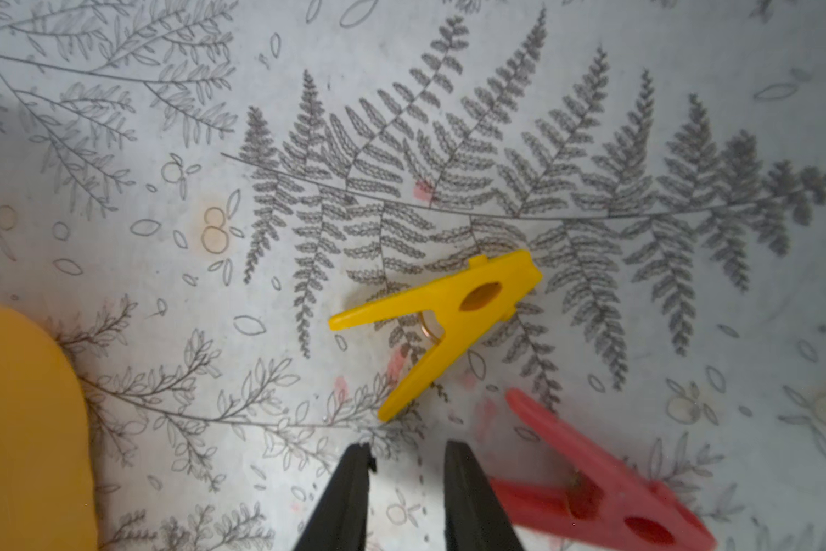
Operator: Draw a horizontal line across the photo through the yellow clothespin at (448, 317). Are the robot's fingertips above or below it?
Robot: The robot's fingertips appear below the yellow clothespin at (448, 317) in the photo.
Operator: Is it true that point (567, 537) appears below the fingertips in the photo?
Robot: Yes.
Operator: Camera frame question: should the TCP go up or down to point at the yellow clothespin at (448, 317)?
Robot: Up.
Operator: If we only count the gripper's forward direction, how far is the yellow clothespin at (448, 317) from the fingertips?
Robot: About 14 millimeters along the axis.
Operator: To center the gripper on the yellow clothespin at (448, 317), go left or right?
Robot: Confirmed: right.
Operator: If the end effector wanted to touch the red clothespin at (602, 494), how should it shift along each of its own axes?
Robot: 47 millimeters to the right, 1 millimeter down and 7 millimeters back to reach the red clothespin at (602, 494).
